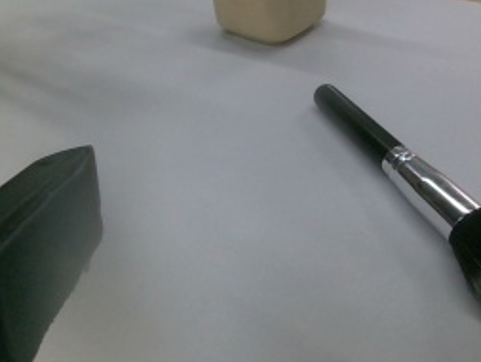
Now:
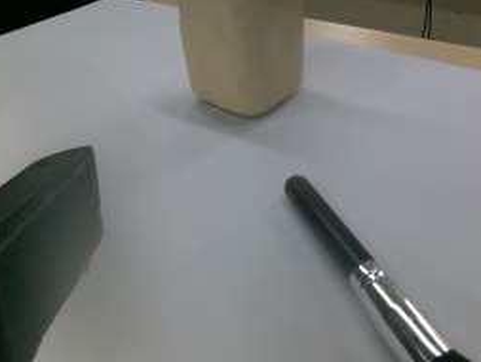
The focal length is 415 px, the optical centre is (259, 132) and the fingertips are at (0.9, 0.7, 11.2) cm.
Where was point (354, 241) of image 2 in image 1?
[384, 132]
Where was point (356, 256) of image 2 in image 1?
[387, 144]
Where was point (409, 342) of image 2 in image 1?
[441, 206]
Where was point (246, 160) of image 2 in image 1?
[273, 78]
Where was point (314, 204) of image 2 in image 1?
[344, 106]
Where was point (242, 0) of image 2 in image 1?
out of view
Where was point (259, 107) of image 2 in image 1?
[284, 34]
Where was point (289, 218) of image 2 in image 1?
[319, 122]
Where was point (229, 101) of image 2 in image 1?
[255, 27]
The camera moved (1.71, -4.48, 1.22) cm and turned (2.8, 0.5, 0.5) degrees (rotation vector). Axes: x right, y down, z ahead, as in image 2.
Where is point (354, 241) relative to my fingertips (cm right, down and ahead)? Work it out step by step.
Match in image 1: (384, 132)
Lens distortion: small
Corrected for the turn = (384, 132) rotated by (-2.8, -0.5, -0.5) degrees = (380, 151)
Disparity in y = 151 - 241 = -90 px
Pixels from centre = 151 - 132 = 19 px
Depth = (focal length * move down - pixels from centre * move ahead) / disparity = (415 * (-4.48) - 19 * 1.22) / (-90) = (-1859.2 - 23.18) / (-90) = -1882.38 / (-90) = 20.9 cm
Right of the camera = (x - centre x) * depth / focal length = (354 - 259) * 20.9 / 415 = 4.8 cm
Down from the camera = (y - centre y) * depth / focal length = (241 - 132) * 20.9 / 415 = 5.5 cm
Offset = (right, down, depth) - fingertips = (4.8, 5.5, 20.9) - (0.9, 0.7, 11.2) = (3.9, 4.8, 9.7) cm
Between the fingers? no
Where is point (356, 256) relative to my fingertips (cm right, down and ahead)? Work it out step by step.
Match in image 1: (387, 144)
Lens distortion: small
Corrected for the turn = (387, 144) rotated by (-2.8, -0.5, -0.5) degrees = (384, 163)
Disparity in y = 163 - 256 = -93 px
Pixels from centre = 163 - 132 = 31 px
Depth = (focal length * move down - pixels from centre * move ahead) / disparity = (415 * (-4.48) - 31 * 1.22) / (-93) = (-1859.2 - 37.82) / (-93) = -1897.02 / (-93) = 20.4 cm
Right of the camera = (x - centre x) * depth / focal length = (356 - 259) * 20.4 / 415 = 4.8 cm
Down from the camera = (y - centre y) * depth / focal length = (256 - 132) * 20.4 / 415 = 6.1 cm
Offset = (right, down, depth) - fingertips = (4.8, 6.1, 20.4) - (0.9, 0.7, 11.2) = (3.9, 5.4, 9.2) cm
Between the fingers? no
